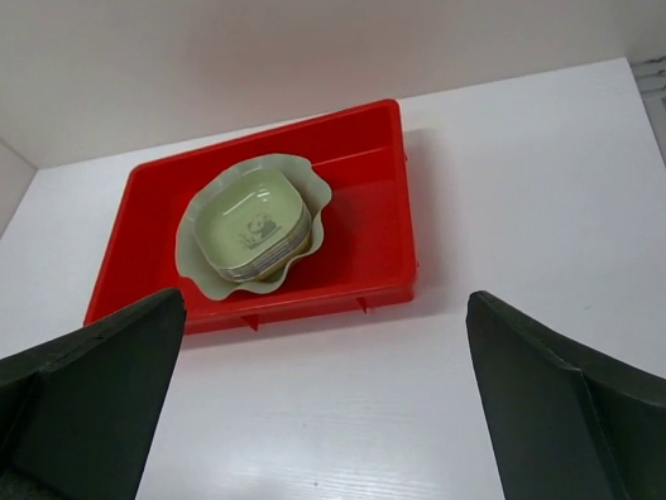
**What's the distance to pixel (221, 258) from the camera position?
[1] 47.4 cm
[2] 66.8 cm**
2

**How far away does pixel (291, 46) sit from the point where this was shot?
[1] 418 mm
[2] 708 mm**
2

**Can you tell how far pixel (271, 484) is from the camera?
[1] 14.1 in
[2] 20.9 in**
2

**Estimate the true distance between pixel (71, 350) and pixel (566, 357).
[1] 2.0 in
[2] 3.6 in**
2

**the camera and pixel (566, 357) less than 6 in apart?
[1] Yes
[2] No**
1

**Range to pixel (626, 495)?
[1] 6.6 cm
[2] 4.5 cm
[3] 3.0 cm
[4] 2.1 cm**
1

